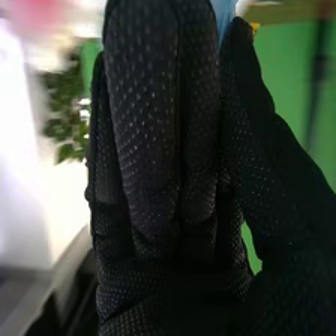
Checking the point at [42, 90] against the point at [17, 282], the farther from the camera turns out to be the point at [17, 282].
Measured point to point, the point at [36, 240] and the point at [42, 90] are 1.29 m apart.
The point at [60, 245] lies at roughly 2.81 m from the camera.
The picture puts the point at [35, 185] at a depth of 2.43 m.
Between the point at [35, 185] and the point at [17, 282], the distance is 1.06 m.
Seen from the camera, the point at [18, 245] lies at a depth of 2.60 m.
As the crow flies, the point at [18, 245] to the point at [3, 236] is 0.23 m.
